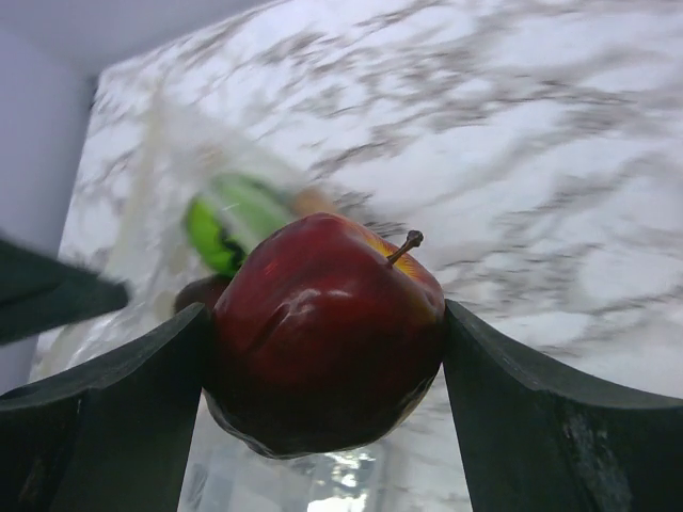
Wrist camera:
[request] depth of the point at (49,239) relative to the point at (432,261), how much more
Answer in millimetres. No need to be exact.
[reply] Subtracting the depth of the point at (432,261) from that of the point at (49,239) gives 300 mm.
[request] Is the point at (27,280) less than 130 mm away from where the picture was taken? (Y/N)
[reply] N
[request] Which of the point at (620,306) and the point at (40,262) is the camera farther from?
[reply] When the point at (620,306) and the point at (40,262) are compared by camera distance, the farther is the point at (620,306).
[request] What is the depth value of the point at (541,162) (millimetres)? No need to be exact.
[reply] From where the picture was taken, the point at (541,162) is about 350 mm away.
